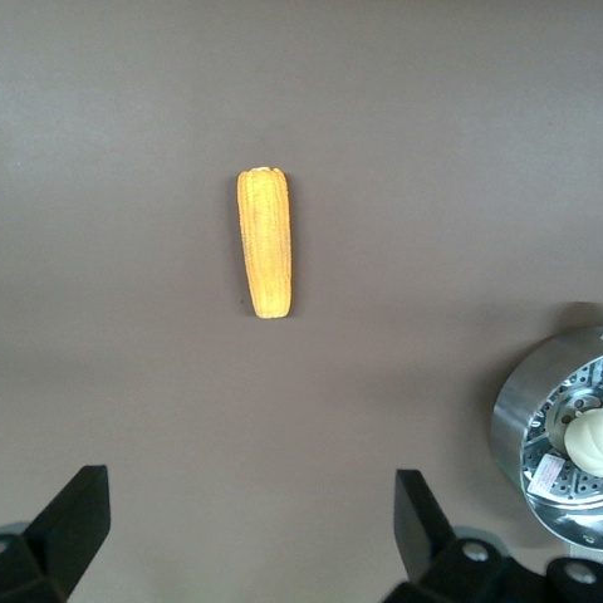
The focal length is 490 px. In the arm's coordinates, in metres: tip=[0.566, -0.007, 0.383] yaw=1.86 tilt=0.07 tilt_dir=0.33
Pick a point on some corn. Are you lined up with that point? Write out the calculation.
Corn: at (261, 185)
Where the gripper would land: (273, 298)
Error right in the picture ≈ -0.010 m
Error up in the picture ≈ 0.115 m
Picture right, in the arm's axes = (cos(yaw), sin(yaw)) = (cos(1.86), sin(1.86)) = (-0.285, 0.958)
Picture up, in the arm's axes = (-sin(yaw), cos(yaw)) = (-0.958, -0.285)
Move = error right × picture right + error up × picture up = -0.010 × (-0.285, 0.958) + 0.115 × (-0.958, -0.285) = (-0.107, -0.042) m
New position = tip + move = (0.566, -0.007) + (-0.107, -0.042) = (0.459, -0.049) m
Length of the move = √((-0.107)² + (-0.042)²) = 0.115 m
Lined up (within 0.02 m)? 0.115 ≥ 0.02, so no
